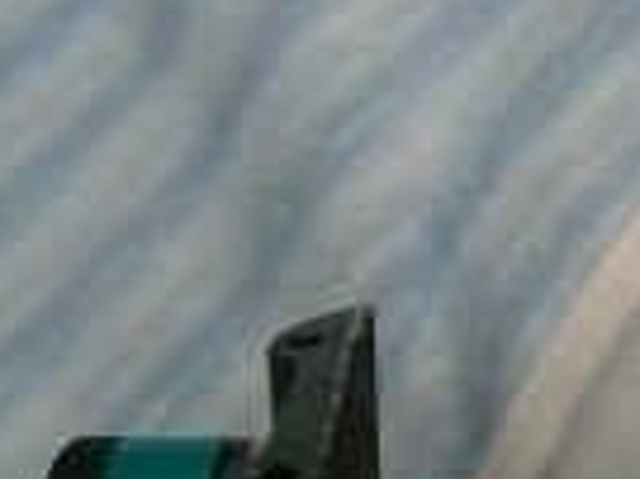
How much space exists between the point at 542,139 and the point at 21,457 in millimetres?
81

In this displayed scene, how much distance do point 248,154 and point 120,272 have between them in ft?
0.082

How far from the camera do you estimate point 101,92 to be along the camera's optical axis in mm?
161

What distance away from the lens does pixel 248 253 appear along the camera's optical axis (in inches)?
5.58

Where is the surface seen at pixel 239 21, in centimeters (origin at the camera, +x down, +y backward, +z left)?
(-3.3, -16.6, 1.2)

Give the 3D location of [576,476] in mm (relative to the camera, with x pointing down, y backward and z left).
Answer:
(28, -118, -31)

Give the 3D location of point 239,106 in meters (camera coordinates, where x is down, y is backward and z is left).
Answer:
(-0.019, -0.156, 0.011)

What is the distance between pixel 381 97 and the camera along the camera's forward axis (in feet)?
0.505

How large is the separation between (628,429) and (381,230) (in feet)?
0.140

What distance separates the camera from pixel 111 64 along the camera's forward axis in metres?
0.164

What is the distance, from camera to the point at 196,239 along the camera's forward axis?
14.4 cm

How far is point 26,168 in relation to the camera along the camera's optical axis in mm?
155

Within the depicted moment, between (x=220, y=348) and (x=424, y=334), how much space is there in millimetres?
26

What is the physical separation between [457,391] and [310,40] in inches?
2.47

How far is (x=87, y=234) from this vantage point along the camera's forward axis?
0.482ft

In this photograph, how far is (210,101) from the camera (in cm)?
15.7

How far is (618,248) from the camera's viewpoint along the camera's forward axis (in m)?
0.135
